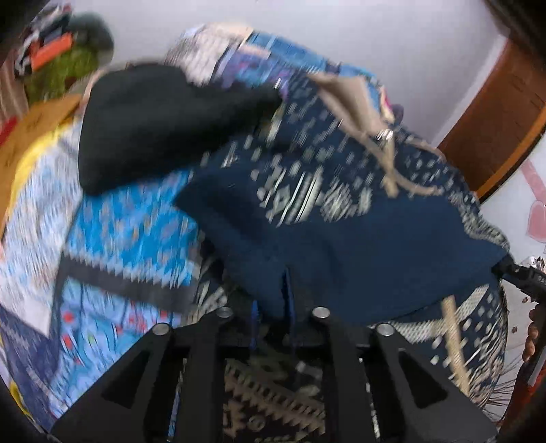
[request] What distance separates the black garment near 154,122 from the camera?
[reply] Approximately 18.5 centimetres
[request] Which is nearest the camera out of pixel 209,94 and pixel 402,102?
[reply] Pixel 209,94
[request] Find the depth of pixel 128,299.
[reply] Approximately 16.6 centimetres
[request] Is pixel 434,131 or is pixel 106,119 the farther one from the camera?
[reply] Pixel 434,131
[request] Work out how far pixel 240,129 is from the camera's viewpoint.
[reply] Approximately 23.2 centimetres
[request] Pixel 435,260 is how far from the camera?
[reply] Approximately 14.9 centimetres
[request] Distance, pixel 209,94 to the black garment near 154,122?
[reply] Approximately 17.7 centimetres
